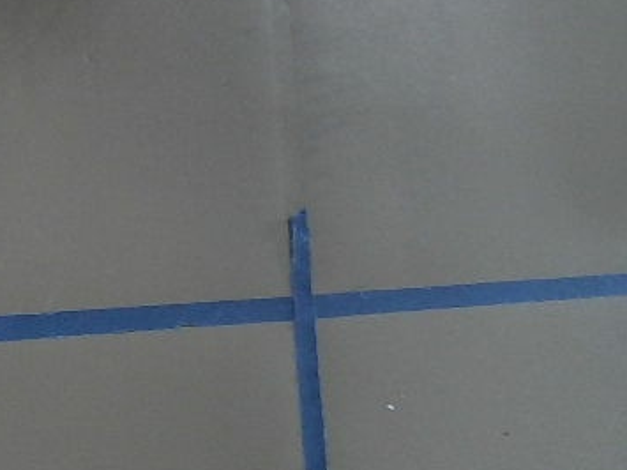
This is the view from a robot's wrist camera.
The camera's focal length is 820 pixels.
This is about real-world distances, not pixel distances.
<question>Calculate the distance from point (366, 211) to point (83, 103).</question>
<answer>12.2cm</answer>
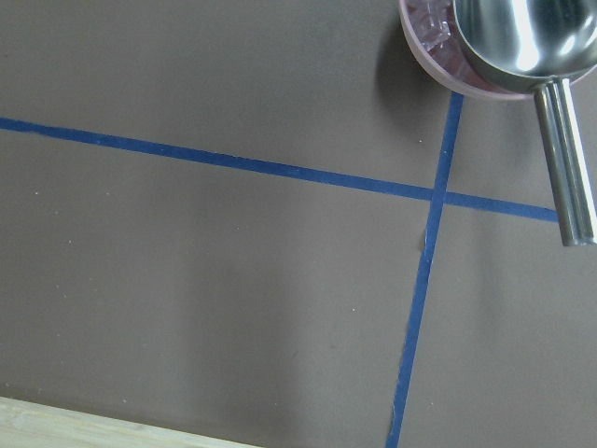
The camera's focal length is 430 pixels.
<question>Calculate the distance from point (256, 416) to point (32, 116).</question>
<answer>32.2cm</answer>
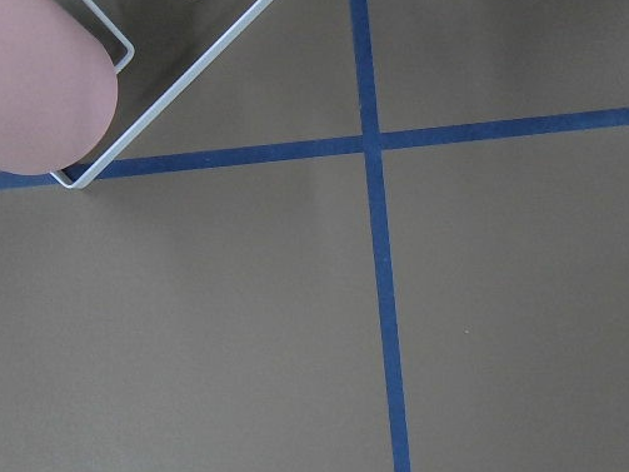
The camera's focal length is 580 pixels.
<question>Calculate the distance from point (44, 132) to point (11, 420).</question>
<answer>19.3cm</answer>
